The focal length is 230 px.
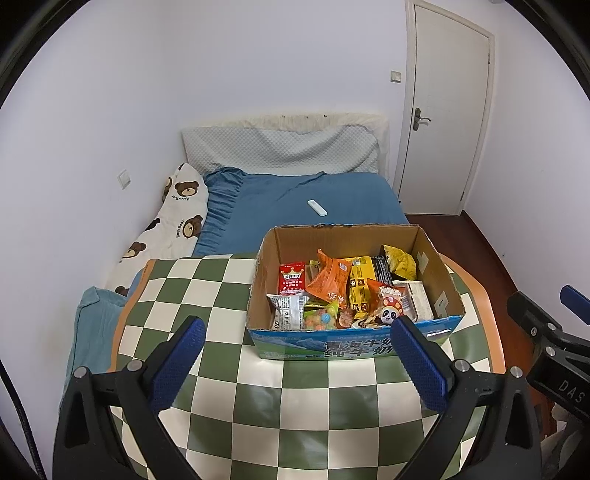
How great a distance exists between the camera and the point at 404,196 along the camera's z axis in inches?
69.02

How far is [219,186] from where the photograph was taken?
135.3 cm

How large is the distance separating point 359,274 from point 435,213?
1931 millimetres

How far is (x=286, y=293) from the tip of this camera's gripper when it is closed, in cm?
31.3

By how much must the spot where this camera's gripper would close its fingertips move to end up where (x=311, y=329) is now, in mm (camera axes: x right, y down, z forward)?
(24, 90, 225)

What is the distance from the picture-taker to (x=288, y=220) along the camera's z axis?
1143 mm

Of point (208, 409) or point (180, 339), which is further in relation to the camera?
point (208, 409)

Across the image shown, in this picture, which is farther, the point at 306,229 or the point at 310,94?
the point at 310,94

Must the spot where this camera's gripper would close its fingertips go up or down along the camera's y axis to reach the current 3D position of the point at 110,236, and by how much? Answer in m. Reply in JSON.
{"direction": "up", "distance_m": 0.109}

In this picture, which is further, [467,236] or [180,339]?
[467,236]

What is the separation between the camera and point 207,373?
0.330m

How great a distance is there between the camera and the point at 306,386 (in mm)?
312

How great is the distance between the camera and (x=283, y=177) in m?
1.433

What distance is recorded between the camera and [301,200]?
1.258 m

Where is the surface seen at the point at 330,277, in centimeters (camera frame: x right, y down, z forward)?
(5.9, 4.2, 38.8)

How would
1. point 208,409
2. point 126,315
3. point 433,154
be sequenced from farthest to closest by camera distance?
point 433,154 → point 126,315 → point 208,409

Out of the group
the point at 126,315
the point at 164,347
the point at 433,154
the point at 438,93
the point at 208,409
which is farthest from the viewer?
the point at 433,154

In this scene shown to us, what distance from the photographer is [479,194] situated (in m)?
1.530

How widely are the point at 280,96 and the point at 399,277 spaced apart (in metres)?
1.370

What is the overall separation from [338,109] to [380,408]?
1.585 metres

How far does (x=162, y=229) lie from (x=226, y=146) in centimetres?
72.8

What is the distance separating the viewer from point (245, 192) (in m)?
1.323

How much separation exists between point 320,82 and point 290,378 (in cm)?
156.1

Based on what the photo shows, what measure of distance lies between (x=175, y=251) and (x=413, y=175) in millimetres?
1777

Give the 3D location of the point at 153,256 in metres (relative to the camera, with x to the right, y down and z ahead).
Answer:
(-0.648, 0.015, 0.889)

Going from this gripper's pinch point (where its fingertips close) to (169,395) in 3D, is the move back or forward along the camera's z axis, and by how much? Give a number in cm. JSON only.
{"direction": "back", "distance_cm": 6.7}

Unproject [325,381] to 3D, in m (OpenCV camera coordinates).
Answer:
(0.045, 0.201, 0.315)
